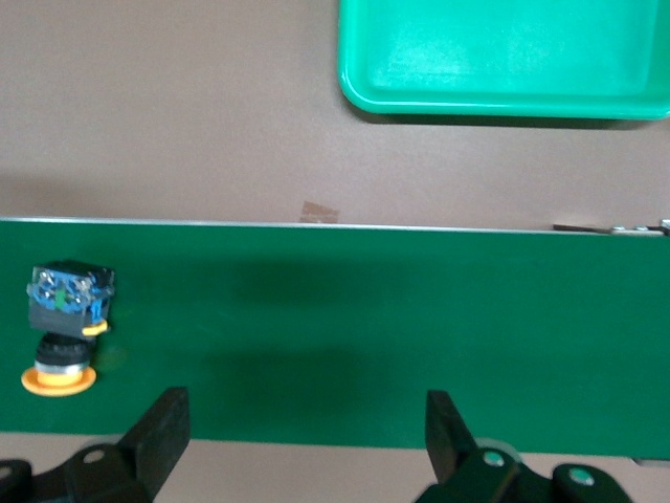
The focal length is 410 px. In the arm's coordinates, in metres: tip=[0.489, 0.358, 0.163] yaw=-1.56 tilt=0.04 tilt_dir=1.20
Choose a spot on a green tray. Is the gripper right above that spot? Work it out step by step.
Green tray: pixel (304, 334)
Where the gripper would land: (325, 330)
Offset right in the image ≈ -0.014 m
Offset up in the image ≈ -0.003 m
Image right, in the arm's axes = (cos(yaw), sin(yaw)) = (cos(-1.56), sin(-1.56)) = (0.011, -1.000)
Image up, in the arm's axes = (-sin(yaw), cos(yaw)) = (1.000, 0.011)
Move = offset right · image right + offset up · image up = -0.014 · (0.011, -1.000) + (-0.003) · (1.000, 0.011) = (-0.003, 0.014) m
Goal = tip + move = (0.489, 0.358) + (-0.003, 0.014) = (0.486, 0.372) m
Length of the move = √((-0.003)² + 0.014²) = 0.014 m
Lined up (within 0.02 m)? 0.014 < 0.02, so yes
